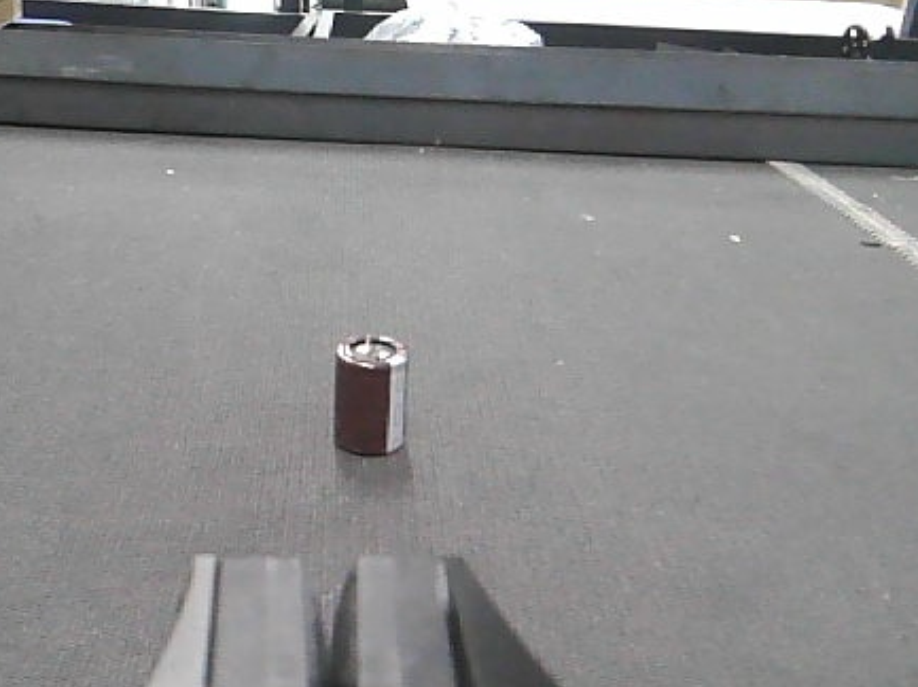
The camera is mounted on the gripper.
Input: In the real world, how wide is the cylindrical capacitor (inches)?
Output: about 1.2 inches
